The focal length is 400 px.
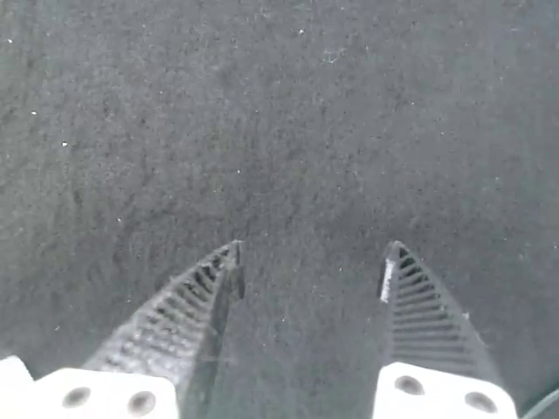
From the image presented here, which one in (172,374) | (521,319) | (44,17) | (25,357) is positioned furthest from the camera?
(44,17)

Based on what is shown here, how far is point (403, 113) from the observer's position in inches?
6.62

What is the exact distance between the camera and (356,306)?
16.0 centimetres

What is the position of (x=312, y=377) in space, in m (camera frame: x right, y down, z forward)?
(0.015, 0.069, 0.159)

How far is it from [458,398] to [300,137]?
121 millimetres

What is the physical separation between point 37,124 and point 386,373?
0.187 m

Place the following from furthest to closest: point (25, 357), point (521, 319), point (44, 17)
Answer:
point (44, 17) → point (25, 357) → point (521, 319)

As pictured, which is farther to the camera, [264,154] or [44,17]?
[44,17]

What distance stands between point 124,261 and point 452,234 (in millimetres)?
138

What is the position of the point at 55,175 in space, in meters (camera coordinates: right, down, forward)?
(-0.101, -0.013, 0.183)

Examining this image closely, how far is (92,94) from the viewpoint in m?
0.186

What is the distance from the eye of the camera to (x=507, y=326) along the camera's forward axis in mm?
153

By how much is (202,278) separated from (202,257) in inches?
2.35

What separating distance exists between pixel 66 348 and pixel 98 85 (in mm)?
119

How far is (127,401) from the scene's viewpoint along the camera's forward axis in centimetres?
7.2

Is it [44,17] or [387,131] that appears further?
[44,17]

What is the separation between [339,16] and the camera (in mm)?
177

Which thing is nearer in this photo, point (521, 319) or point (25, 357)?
point (521, 319)

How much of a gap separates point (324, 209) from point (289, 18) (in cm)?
8.8

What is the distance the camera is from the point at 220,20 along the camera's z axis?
0.183m

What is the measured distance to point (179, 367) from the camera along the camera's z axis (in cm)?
8.2

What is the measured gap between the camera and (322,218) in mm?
167

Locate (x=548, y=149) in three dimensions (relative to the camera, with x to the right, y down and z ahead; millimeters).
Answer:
(110, -22, 160)
